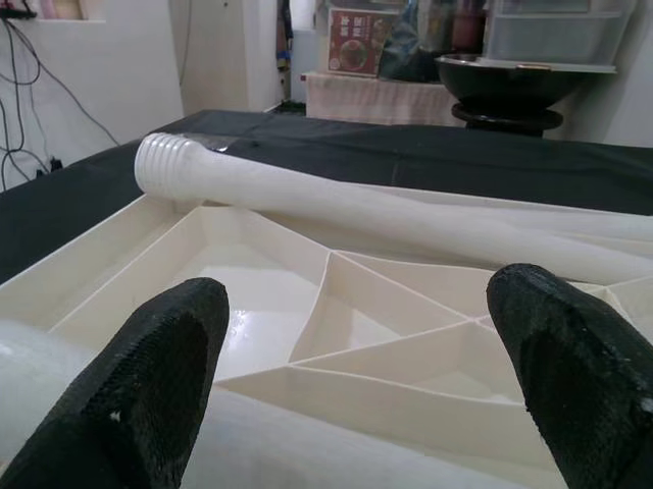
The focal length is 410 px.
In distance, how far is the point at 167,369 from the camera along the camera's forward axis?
7.0 centimetres

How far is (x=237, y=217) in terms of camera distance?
32.7 centimetres

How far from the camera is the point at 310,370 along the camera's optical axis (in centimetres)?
17.0

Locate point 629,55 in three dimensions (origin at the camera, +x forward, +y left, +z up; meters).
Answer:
(0.850, -0.635, 0.372)

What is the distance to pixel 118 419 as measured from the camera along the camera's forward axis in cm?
5.8

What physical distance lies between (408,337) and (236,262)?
5.95 inches

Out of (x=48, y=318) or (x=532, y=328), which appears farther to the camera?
(x=48, y=318)

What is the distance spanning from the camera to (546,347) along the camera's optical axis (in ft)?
0.261

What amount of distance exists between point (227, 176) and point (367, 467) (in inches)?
9.82

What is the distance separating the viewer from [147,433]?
6.5 cm

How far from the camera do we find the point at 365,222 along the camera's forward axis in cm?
31.8

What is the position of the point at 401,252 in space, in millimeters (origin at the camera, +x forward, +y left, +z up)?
(318, -61, -12)

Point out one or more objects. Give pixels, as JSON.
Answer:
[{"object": "dark bowl", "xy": [520, 83]}]

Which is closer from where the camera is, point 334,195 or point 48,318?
point 48,318

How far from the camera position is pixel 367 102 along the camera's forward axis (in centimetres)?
94.7

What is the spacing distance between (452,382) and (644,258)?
204 mm

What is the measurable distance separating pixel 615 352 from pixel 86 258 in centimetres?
29.3

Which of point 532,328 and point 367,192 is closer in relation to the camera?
point 532,328
